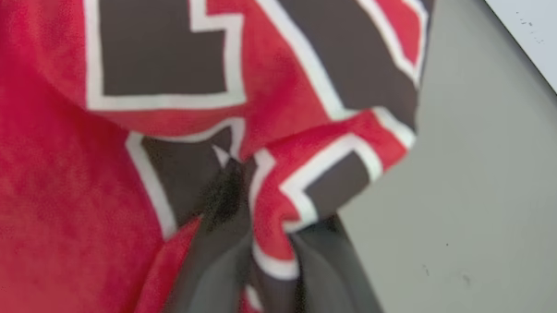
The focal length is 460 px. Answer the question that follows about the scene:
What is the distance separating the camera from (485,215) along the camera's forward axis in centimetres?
70.1

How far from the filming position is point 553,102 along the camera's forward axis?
2.783 feet

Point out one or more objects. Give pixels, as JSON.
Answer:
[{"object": "grey floor", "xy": [505, 292]}]

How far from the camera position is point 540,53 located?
793 mm

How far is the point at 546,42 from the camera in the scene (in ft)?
2.53
